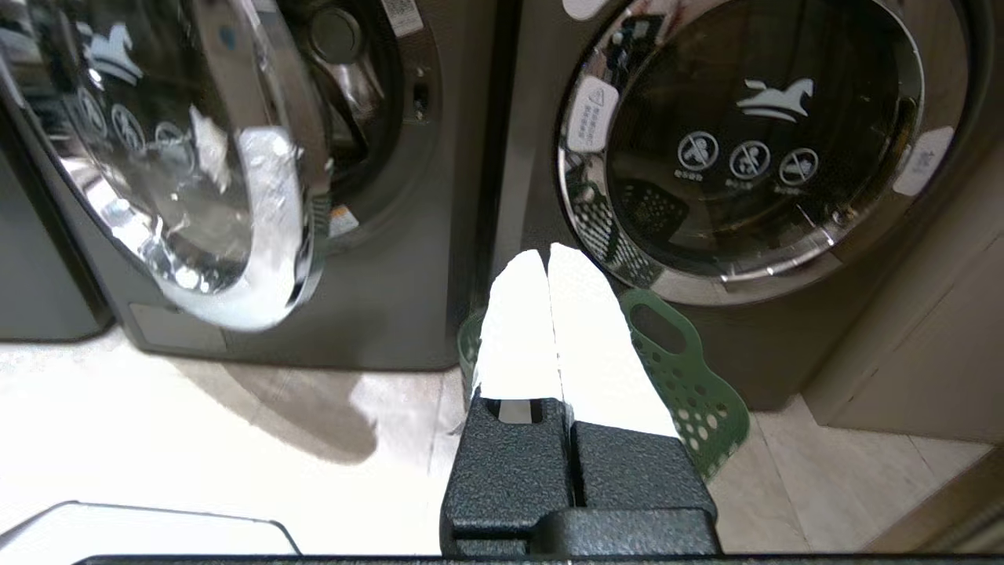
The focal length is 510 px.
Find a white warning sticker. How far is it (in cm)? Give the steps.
Pixel: (598, 96)
Endpoints: (581, 152), (601, 81)
Apparent span = sqrt((601 - 581)^2 + (152 - 81)^2) = 74 px
True span: about 9.6 cm
Depth = focal length * true span / apparent span = 510 * 9.6 / 74 = 66.2 cm
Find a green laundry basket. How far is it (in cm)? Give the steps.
Pixel: (706, 405)
Endpoints: (645, 291), (729, 454)
Apparent span = sqrt((729 - 645)^2 + (454 - 291)^2) = 183 px
True span: about 25.8 cm
Depth = focal length * true span / apparent span = 510 * 25.8 / 183 = 71.9 cm
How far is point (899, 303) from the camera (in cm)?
90.1
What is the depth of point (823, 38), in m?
0.627
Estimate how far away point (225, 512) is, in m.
0.818
